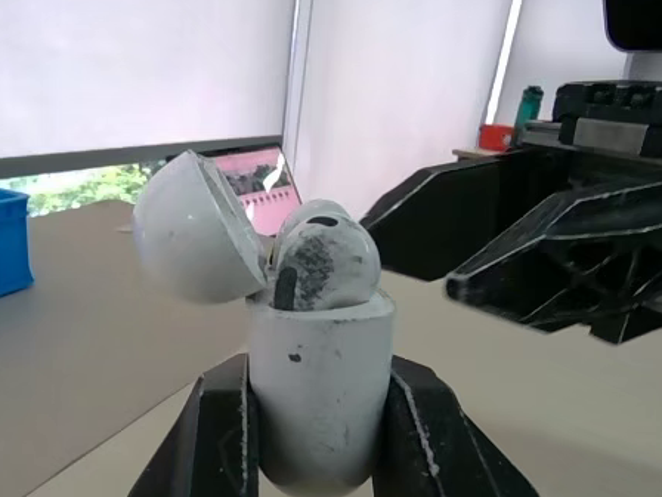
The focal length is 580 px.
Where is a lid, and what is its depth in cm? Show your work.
Location: (192, 247)
Endpoints: (154, 175), (231, 301)
Apparent size = √((231 - 154)² + (301 - 175)²) = 148 px
Physical size ≈ 1.9 cm
Distance from the camera = focal length × physical size / apparent size = 580 × 1.9 / 148 = 7.4 cm
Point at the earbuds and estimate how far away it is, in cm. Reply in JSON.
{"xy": [325, 261], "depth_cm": 7.5}
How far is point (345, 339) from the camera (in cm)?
7.2
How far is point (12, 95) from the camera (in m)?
0.84
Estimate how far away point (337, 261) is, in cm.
7.5
